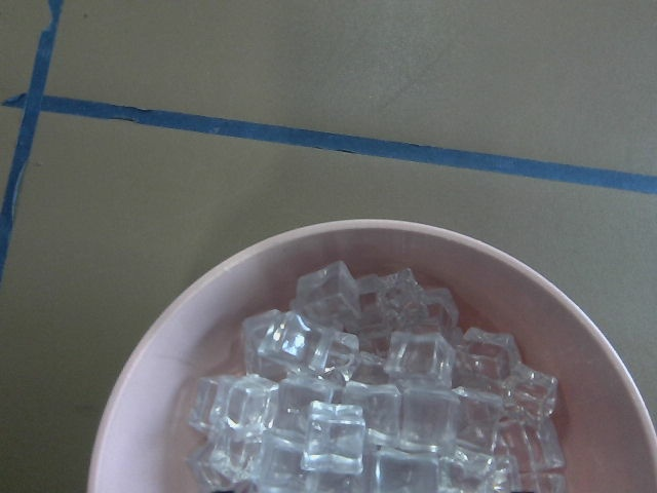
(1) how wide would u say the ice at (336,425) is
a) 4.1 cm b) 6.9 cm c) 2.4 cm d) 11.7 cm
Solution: c) 2.4 cm
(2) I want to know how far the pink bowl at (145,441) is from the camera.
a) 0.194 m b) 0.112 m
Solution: a) 0.194 m
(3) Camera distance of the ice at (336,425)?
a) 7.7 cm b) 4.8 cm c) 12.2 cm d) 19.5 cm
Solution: d) 19.5 cm
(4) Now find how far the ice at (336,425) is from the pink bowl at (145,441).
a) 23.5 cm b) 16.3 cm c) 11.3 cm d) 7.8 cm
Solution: d) 7.8 cm
